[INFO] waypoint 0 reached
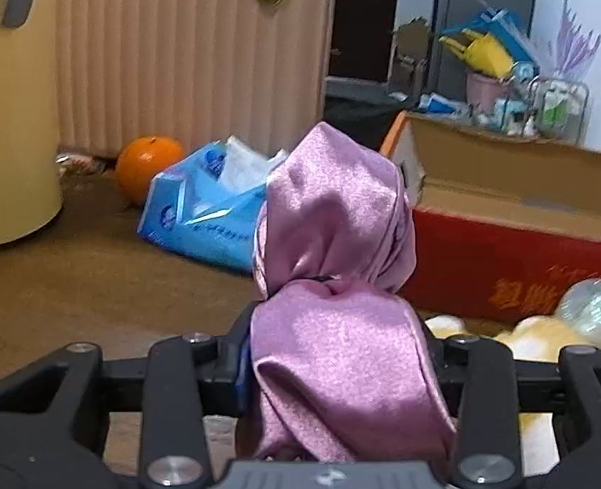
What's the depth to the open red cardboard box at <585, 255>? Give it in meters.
0.284 m
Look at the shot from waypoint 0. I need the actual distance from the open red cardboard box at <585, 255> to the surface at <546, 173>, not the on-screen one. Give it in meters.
0.227 m
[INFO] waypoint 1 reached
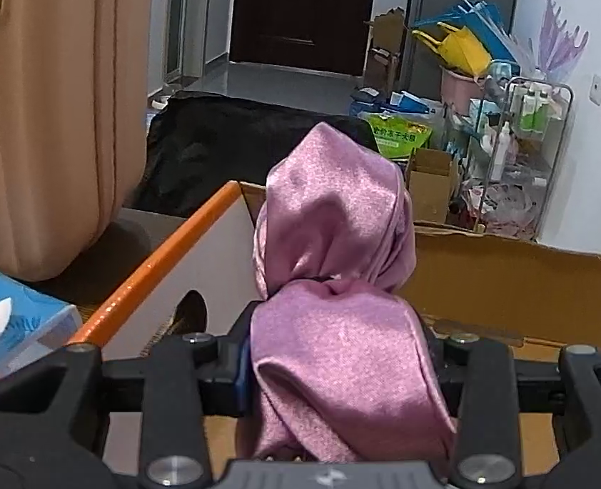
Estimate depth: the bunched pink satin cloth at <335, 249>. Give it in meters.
0.137 m
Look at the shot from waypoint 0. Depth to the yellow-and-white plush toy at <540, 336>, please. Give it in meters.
0.221 m
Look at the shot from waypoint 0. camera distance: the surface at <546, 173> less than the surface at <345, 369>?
nope
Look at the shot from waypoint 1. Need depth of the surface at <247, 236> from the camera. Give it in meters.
0.313 m
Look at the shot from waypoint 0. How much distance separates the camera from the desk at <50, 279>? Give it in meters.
0.330 m
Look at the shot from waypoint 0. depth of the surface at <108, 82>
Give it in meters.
0.455 m
